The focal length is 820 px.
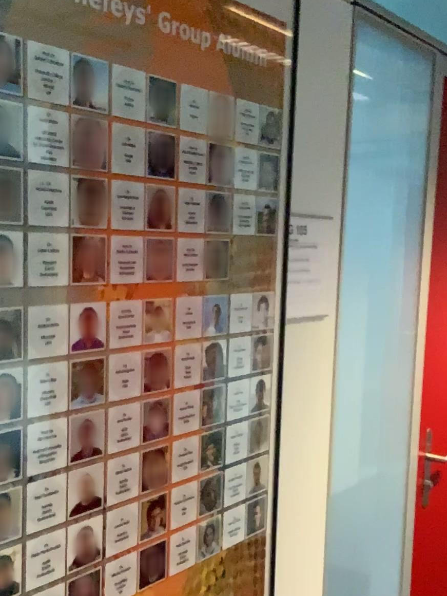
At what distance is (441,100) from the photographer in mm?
2247

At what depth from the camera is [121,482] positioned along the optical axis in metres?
1.25

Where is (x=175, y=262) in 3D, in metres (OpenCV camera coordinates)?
(-0.08, -0.06, 1.32)

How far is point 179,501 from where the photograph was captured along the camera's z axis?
4.51 feet

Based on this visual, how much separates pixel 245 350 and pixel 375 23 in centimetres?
87

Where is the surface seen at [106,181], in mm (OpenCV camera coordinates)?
(-167, -165, 1183)

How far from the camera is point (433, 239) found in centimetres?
228

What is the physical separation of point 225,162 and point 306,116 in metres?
0.32

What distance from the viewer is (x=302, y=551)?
1.78 meters

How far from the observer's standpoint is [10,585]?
1.09 meters

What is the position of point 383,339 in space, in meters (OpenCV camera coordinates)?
(0.40, 0.11, 2.08)

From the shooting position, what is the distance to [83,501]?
119 centimetres

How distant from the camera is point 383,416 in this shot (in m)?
2.14

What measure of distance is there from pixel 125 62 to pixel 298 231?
0.58m

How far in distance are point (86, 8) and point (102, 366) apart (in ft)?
1.63

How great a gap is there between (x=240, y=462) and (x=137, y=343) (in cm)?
39

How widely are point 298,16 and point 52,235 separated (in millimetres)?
778

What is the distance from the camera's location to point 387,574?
2320 millimetres
